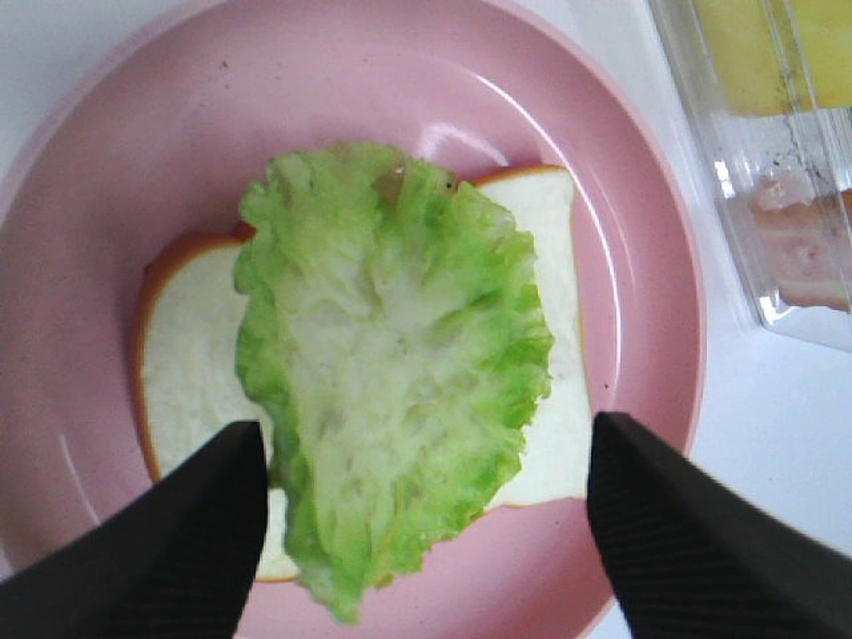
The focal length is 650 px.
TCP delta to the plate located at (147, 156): Left by 6.6 centimetres, up by 4.6 centimetres and forward by 6.1 centimetres.
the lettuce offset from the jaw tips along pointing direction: 5.5 centimetres.
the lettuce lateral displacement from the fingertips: Left by 0.7 centimetres.
